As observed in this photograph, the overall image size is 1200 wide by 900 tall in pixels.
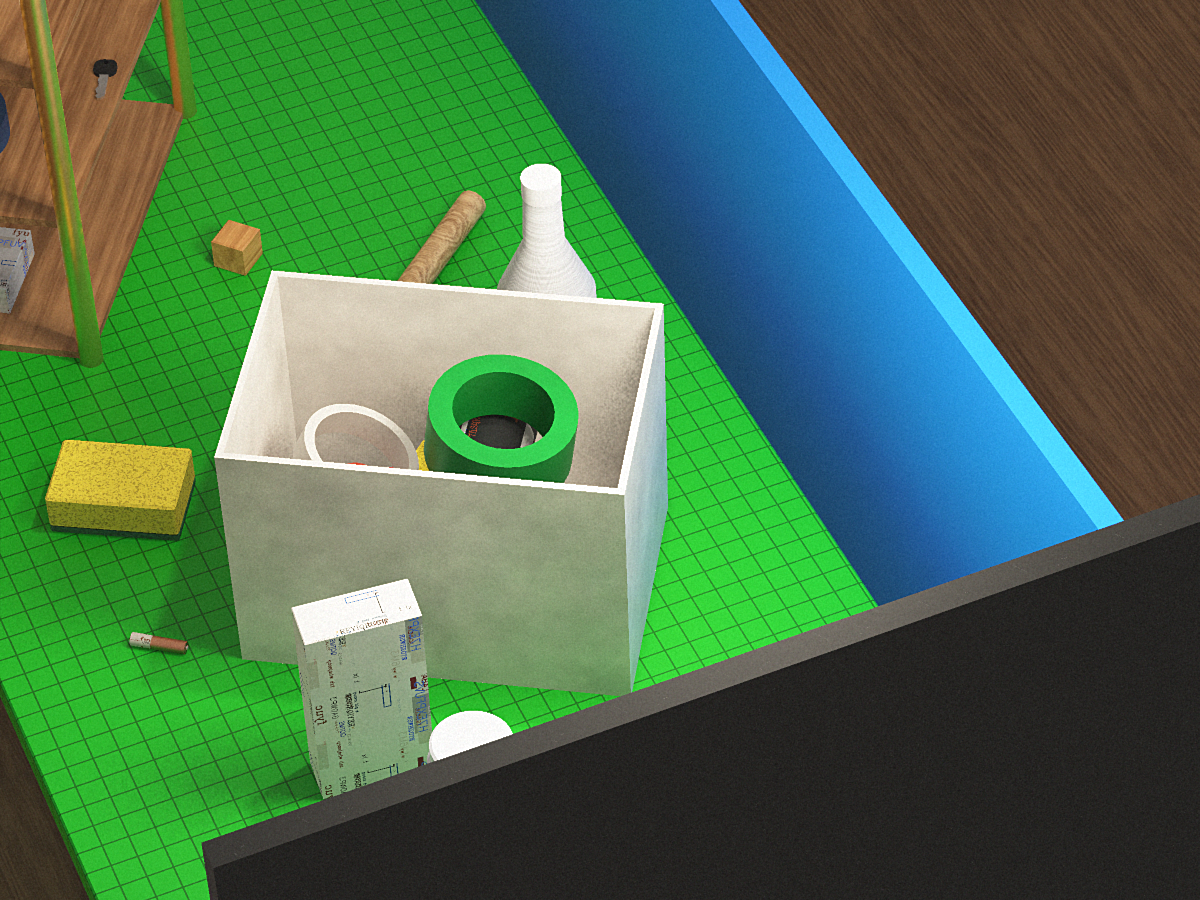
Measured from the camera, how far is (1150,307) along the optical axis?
4.413 m

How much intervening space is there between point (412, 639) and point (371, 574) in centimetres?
11.3

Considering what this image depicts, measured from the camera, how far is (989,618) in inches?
92.50

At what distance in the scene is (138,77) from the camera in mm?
3522

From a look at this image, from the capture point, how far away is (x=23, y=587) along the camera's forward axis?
309.2 cm

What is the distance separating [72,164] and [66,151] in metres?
0.110

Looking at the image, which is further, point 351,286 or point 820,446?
point 820,446

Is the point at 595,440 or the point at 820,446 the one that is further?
the point at 820,446

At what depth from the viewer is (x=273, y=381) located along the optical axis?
3030 millimetres

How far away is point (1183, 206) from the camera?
4.528 meters

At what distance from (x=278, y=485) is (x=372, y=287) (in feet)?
0.651

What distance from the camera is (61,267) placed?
3.339 metres

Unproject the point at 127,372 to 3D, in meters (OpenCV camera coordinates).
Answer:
(-0.387, -0.064, 3.258)

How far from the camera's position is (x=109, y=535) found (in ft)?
10.259

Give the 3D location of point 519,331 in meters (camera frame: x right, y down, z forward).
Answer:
(-0.061, -0.090, 3.013)

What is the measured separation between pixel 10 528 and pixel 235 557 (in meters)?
0.270
